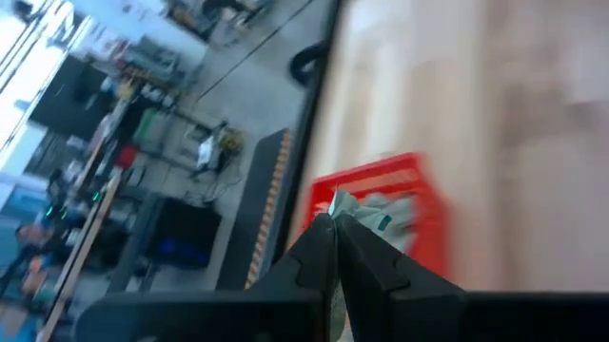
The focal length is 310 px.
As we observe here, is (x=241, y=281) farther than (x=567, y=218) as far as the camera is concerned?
Yes

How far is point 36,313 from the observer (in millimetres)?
2611

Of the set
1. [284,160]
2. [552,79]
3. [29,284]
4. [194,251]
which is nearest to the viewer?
[552,79]

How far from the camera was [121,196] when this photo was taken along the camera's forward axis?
2.70 m

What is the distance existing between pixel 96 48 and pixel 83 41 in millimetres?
181

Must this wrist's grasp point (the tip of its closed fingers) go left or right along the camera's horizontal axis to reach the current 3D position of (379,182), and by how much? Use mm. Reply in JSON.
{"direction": "right", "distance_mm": 47}

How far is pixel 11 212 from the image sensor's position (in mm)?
2799

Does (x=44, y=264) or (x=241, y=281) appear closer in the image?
(x=241, y=281)

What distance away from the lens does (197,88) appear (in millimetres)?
4917

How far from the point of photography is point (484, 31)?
268 mm

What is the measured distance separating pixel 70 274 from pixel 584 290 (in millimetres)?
2865

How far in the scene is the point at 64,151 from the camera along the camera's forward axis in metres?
3.21

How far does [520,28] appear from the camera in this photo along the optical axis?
0.798ft

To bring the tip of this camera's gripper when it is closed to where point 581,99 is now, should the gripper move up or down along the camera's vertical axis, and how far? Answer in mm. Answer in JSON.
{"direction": "up", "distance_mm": 66}

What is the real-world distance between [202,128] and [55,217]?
158.0 cm

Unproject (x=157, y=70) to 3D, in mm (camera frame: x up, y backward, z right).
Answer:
(1726, -5116, -2500)

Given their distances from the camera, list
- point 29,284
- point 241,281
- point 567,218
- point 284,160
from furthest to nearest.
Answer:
1. point 29,284
2. point 284,160
3. point 241,281
4. point 567,218

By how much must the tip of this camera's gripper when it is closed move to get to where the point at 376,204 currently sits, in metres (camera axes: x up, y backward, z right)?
(-0.006, -0.146, 0.047)

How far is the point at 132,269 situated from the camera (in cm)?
238.2

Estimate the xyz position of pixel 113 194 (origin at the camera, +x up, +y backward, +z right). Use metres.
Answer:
(-0.159, -2.385, -1.508)

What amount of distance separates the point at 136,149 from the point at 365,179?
3.63 m

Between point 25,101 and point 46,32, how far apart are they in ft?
3.55

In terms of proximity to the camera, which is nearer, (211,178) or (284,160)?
(284,160)

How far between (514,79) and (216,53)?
17.834 ft

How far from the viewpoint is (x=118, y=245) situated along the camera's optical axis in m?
2.84

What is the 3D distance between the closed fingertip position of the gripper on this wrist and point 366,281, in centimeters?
4.0

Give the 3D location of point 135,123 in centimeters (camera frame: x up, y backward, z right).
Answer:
(48.3, -290.2, -162.6)
